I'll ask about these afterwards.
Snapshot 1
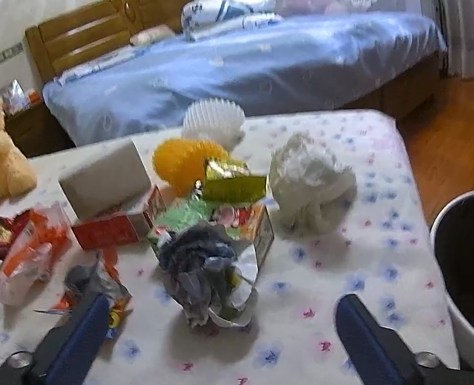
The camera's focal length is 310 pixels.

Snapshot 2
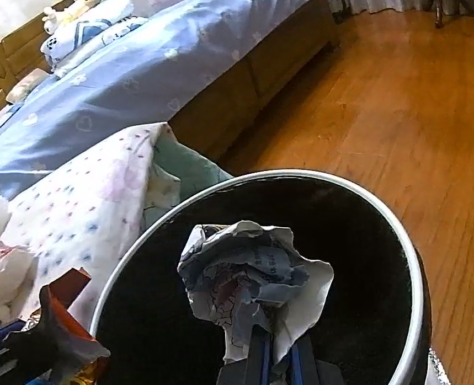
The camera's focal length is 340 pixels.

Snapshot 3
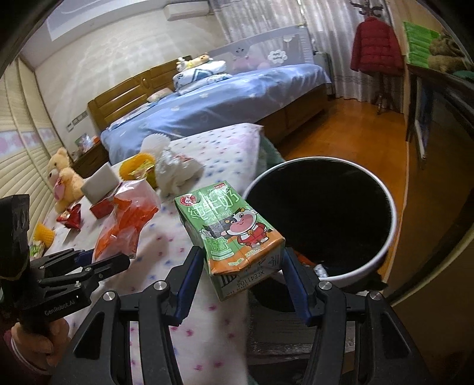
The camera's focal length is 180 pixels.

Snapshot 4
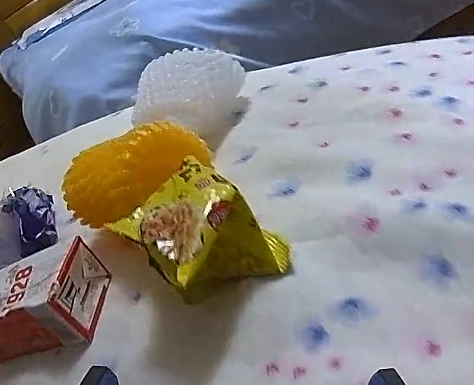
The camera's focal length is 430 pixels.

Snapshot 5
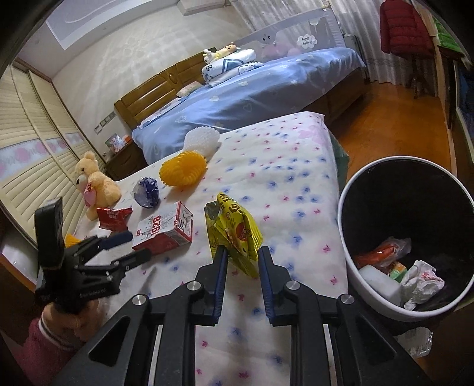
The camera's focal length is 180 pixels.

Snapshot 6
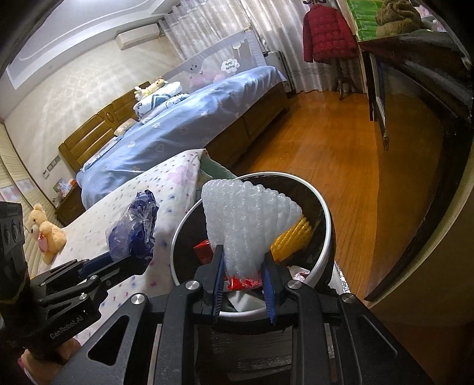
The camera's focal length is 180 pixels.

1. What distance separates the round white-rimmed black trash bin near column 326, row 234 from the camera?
The depth is 16.0 cm.
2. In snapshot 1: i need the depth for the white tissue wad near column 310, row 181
About 21.4 cm.
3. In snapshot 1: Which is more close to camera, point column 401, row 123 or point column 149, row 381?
Point column 149, row 381 is the nearer one.
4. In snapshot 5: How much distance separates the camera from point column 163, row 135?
Somewhere near 59.3 cm.
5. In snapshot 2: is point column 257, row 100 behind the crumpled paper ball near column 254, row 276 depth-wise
yes
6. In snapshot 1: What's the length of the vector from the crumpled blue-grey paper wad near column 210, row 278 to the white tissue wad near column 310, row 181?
I get 9.6 cm.
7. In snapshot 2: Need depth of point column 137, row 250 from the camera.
Approximately 24.1 cm.
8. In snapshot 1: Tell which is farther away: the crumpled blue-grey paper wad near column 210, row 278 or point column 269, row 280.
I think point column 269, row 280.
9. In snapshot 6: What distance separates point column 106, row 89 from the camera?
174.9 cm.
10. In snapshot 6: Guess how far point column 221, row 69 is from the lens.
It's 162.8 cm away.
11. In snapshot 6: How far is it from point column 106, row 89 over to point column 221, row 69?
About 178.3 cm, straight-line.
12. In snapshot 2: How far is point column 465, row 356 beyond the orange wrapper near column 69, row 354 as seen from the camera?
Around 31.2 cm deeper.
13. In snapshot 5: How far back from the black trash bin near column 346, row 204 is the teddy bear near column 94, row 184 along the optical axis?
It's 26.0 cm farther away.
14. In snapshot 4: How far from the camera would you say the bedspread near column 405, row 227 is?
The depth is 16.3 cm.
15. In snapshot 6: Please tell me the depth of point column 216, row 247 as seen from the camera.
11.2 cm from the camera.
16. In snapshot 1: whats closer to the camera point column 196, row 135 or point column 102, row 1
Point column 196, row 135 is nearer the lens.
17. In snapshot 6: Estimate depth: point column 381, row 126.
56.2 cm, roughly.
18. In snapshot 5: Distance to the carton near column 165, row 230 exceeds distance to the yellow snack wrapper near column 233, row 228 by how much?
I'd say 7.4 cm.
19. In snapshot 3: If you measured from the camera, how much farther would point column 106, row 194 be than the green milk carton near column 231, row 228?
18.3 cm, approximately.
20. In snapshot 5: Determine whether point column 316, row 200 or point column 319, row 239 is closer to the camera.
Point column 319, row 239 is in front.
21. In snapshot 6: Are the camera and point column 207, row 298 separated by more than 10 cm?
no
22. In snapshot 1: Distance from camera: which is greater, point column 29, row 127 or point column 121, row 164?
That's point column 29, row 127.
